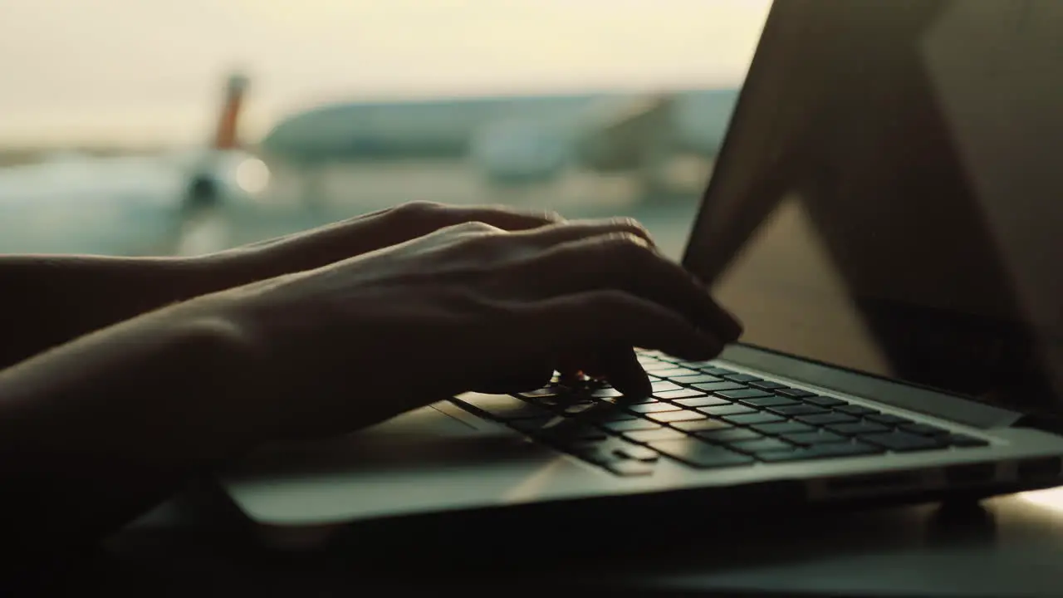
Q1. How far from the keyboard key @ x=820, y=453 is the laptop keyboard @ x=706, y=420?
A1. 57 mm

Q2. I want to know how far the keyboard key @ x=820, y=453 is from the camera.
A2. 446 mm

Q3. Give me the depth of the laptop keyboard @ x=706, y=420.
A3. 496 mm

